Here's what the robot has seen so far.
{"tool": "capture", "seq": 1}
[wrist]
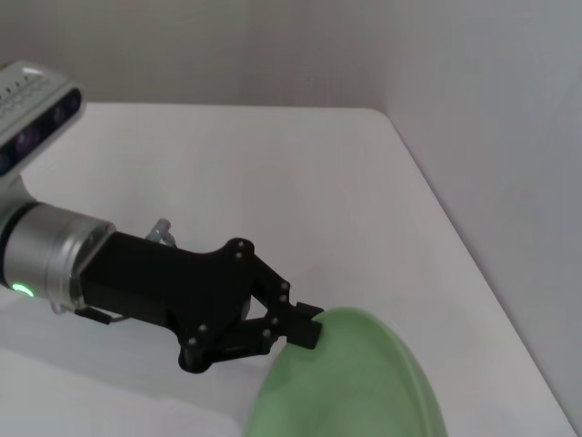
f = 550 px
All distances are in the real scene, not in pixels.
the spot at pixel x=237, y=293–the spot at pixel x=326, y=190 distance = 0.325 m.
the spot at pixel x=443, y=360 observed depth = 0.496 m.
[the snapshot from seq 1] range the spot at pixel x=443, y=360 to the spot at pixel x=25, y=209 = 0.361 m.
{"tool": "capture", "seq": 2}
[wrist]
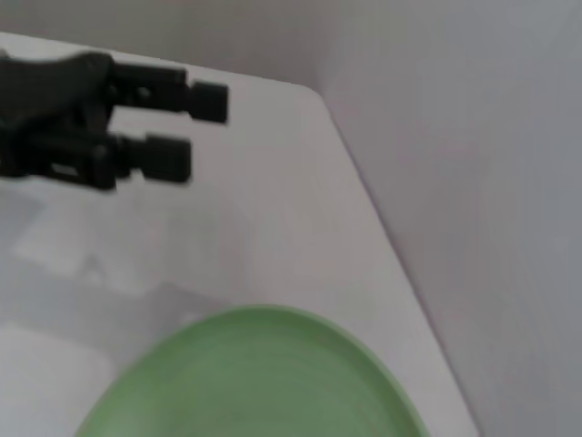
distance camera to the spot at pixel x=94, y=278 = 0.421 m.
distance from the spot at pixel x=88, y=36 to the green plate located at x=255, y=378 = 0.693 m.
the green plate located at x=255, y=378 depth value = 0.320 m.
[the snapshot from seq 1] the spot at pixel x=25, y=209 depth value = 0.328 m.
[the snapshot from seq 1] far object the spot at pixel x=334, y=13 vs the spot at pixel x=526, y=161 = The spot at pixel x=334, y=13.
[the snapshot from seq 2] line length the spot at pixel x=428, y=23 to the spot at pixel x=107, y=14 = 0.506 m.
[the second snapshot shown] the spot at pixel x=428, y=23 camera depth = 0.528 m.
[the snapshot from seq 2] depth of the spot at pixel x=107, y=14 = 0.812 m.
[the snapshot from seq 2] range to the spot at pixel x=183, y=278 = 0.449 m.
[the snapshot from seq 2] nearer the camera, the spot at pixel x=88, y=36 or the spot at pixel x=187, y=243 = The spot at pixel x=187, y=243.
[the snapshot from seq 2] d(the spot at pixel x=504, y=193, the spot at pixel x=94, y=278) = 0.331 m.
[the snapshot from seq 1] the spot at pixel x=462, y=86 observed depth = 0.599 m.
